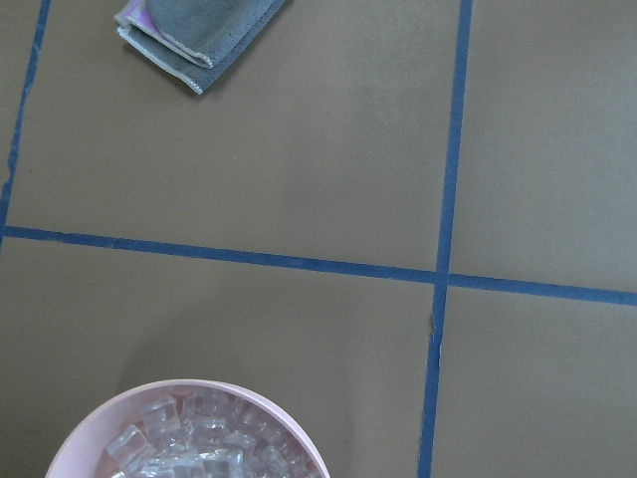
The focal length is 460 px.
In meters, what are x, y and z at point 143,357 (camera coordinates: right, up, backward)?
(-0.152, -0.103, -0.397)

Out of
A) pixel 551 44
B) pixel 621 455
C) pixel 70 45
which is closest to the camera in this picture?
pixel 621 455

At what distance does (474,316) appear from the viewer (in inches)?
14.63

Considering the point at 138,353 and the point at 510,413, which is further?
the point at 138,353

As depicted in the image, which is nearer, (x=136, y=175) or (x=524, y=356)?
(x=524, y=356)

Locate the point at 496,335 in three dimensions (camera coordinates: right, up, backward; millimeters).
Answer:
(141, -78, -368)

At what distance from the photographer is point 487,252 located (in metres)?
0.38

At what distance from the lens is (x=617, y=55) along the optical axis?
38.5 centimetres

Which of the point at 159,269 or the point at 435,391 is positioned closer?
the point at 435,391

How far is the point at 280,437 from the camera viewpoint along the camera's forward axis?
31.9cm

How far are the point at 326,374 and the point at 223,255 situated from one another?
0.13m

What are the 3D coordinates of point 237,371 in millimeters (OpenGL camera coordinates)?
(-69, -113, -387)

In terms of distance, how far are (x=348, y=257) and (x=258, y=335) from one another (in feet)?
0.33

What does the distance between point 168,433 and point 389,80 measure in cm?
33.8

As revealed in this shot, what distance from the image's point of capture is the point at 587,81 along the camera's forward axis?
0.39 meters

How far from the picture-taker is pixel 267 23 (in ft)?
1.39

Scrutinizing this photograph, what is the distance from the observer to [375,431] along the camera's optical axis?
36.8cm

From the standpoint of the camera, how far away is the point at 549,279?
1.210ft

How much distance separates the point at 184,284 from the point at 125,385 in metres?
0.10

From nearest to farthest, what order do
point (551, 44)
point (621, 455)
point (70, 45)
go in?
point (621, 455) → point (551, 44) → point (70, 45)

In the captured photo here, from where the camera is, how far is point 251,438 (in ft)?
1.07

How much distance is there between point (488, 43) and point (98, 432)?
1.422 feet

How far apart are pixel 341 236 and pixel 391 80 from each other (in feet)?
0.47
